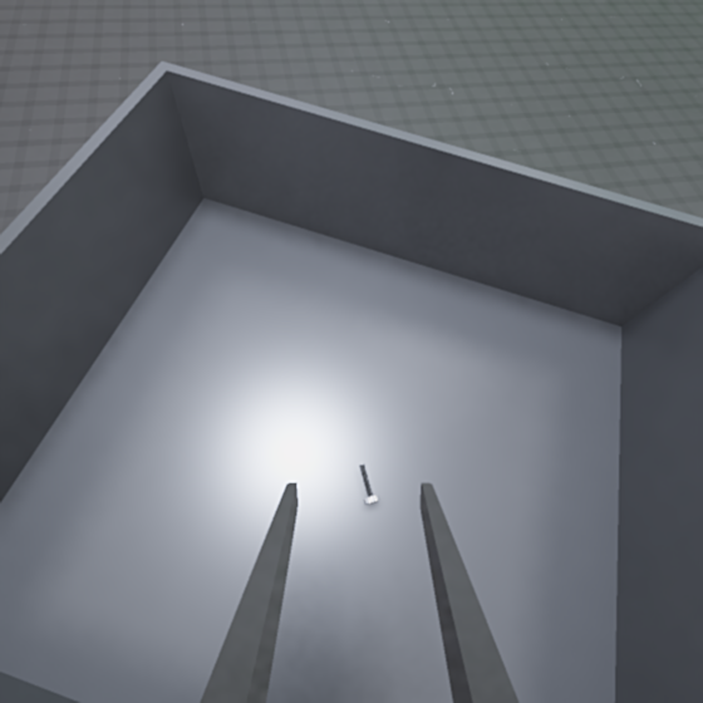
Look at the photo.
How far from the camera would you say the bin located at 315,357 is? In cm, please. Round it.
Maybe 23 centimetres.
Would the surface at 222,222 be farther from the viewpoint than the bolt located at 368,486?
yes
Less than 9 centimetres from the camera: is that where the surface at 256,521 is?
no
